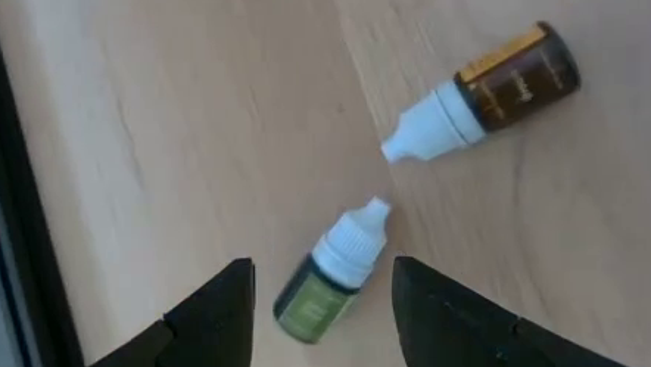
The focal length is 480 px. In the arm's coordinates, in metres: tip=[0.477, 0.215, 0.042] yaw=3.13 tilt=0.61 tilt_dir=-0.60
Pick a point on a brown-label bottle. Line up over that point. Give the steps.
Brown-label bottle: pixel (482, 96)
Where the gripper would land: (363, 256)
Offset right in the image ≈ 0.032 m
Offset up in the image ≈ 0.041 m
Image right, in the arm's axes = (cos(yaw), sin(yaw)) = (cos(3.13), sin(3.13)) = (-1.000, 0.012)
Image up, in the arm's axes = (-sin(yaw), cos(yaw)) = (-0.012, -1.000)
Move = offset right × image right + offset up × image up = 0.032 × (-1.000, 0.012) + 0.041 × (-0.012, -1.000) = (-0.032, -0.041) m
Target = tip + move = (0.477, 0.215) + (-0.032, -0.041) = (0.445, 0.174) m
Distance to move = √((-0.032)² + (-0.041)²) = 0.052 m
Already lined up (within 0.02 m)? 0.052 ≥ 0.02, so no
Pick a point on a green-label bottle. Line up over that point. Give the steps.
Green-label bottle: pixel (332, 274)
Where the gripper would land: (363, 256)
Offset right in the image ≈ -0.008 m
Offset up in the image ≈ -0.005 m
Image right, in the arm's axes = (cos(yaw), sin(yaw)) = (cos(3.13), sin(3.13)) = (-1.000, 0.012)
Image up, in the arm's axes = (-sin(yaw), cos(yaw)) = (-0.012, -1.000)
Move = offset right × image right + offset up × image up = -0.008 × (-1.000, 0.012) + (-0.005) × (-0.012, -1.000) = (0.008, 0.005) m
Target = tip + move = (0.477, 0.215) + (0.008, 0.005) = (0.485, 0.220) m
Distance to move = √(0.008² + 0.005²) = 0.009 m
Already lined up (within 0.02 m)? 0.009 < 0.02, so yes
